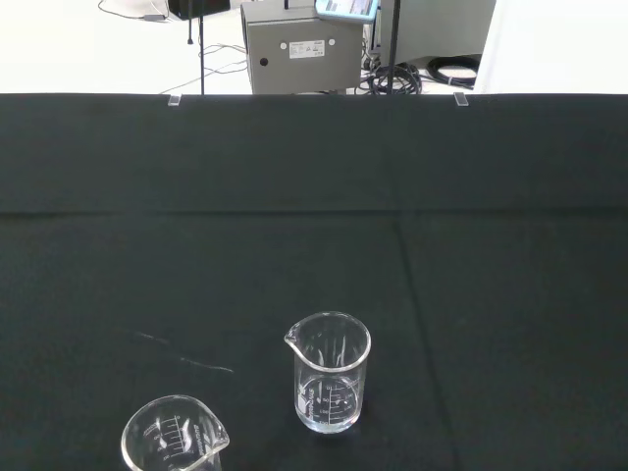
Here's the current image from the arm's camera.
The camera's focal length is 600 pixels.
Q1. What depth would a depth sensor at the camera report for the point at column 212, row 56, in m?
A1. 2.95 meters

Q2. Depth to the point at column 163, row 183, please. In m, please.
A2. 0.84 meters

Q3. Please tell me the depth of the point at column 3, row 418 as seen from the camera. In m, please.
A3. 0.56 meters

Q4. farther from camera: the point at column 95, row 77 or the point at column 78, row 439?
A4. The point at column 95, row 77

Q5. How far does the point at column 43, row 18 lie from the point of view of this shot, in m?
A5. 3.27 meters

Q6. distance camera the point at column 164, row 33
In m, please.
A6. 3.18 meters

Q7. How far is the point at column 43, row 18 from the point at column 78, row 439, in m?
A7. 3.30 meters

